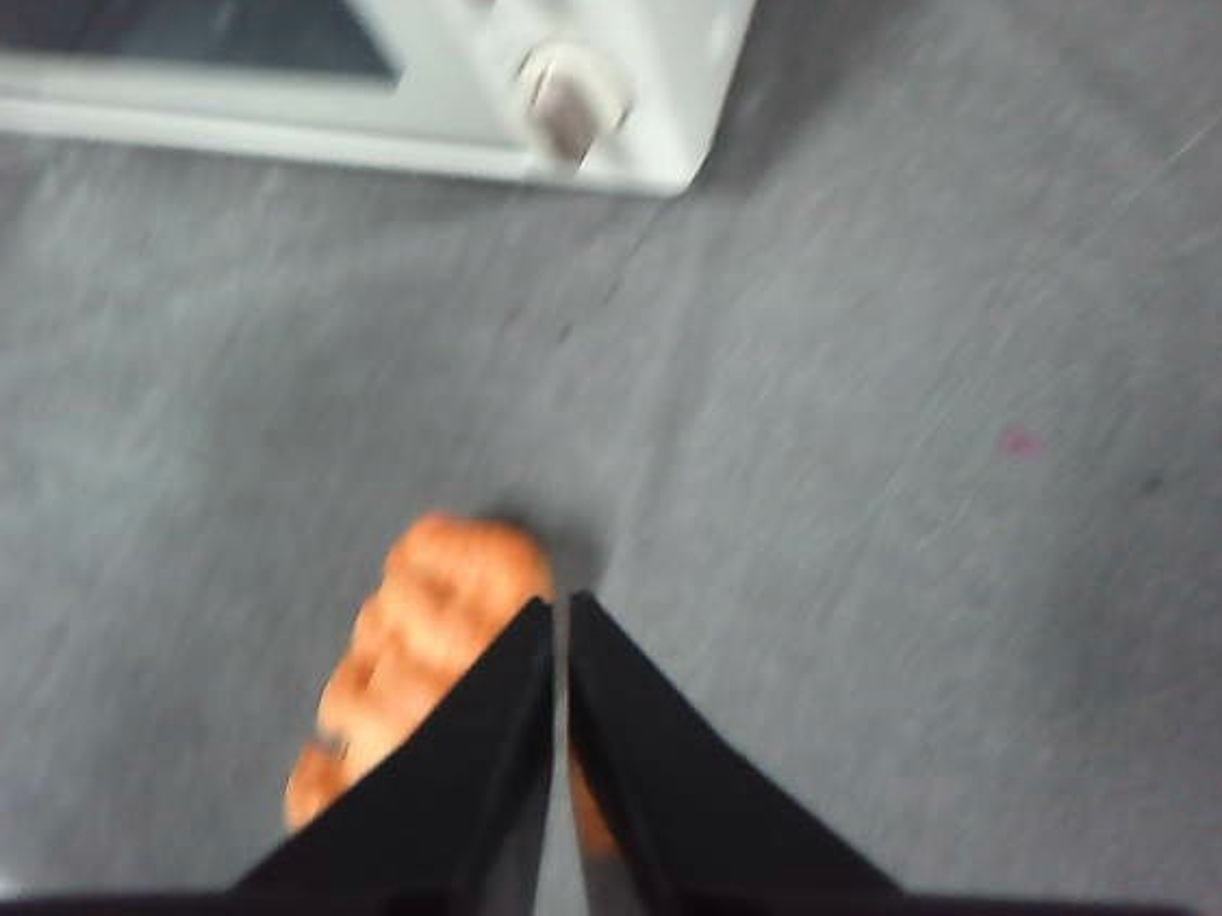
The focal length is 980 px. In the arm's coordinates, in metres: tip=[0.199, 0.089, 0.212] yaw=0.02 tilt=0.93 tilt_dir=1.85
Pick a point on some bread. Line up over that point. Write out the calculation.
Bread: at (419, 669)
Going straight down, the gripper lands at: (770, 810)
Offset right in the image ≈ -0.095 m
Offset up in the image ≈ 0.038 m
Image right, in the arm's axes = (cos(yaw), sin(yaw)) = (cos(0.02), sin(0.02)) = (1.000, 0.020)
Image up, in the arm's axes = (-sin(yaw), cos(yaw)) = (-0.020, 1.000)
Move = offset right × image right + offset up × image up = -0.095 × (1.000, 0.020) + 0.038 × (-0.020, 1.000) = (-0.096, 0.036) m
Goal = tip + move = (0.199, 0.089) + (-0.096, 0.036) = (0.103, 0.125) m
Length of the move = √((-0.096)² + 0.036²) = 0.103 m
Already lined up (within 0.02 m)? 0.103 ≥ 0.02, so no
